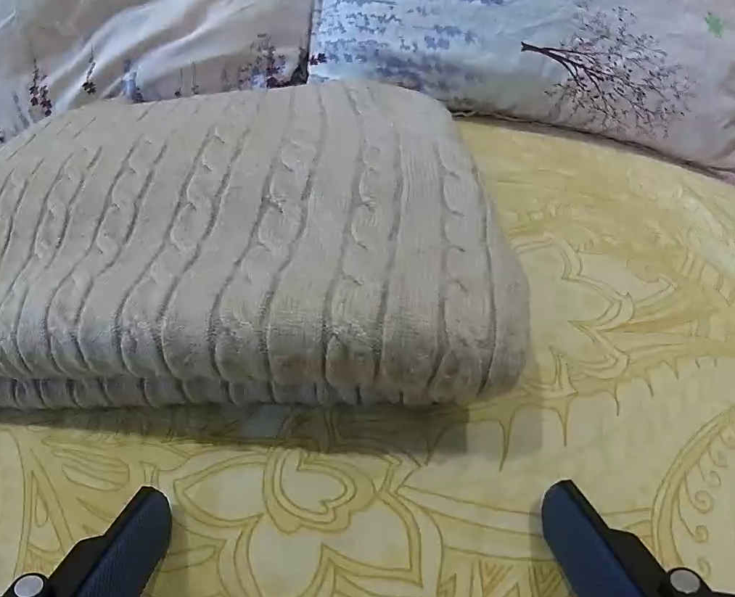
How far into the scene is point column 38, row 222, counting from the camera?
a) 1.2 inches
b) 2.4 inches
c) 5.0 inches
c) 5.0 inches
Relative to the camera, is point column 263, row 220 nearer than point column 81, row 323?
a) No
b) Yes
a) No
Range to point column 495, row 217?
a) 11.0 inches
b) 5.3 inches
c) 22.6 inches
b) 5.3 inches
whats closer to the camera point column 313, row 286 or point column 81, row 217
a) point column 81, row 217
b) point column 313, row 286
b) point column 313, row 286
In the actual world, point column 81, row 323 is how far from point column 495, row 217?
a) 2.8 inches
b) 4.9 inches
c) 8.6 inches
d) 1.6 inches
b) 4.9 inches
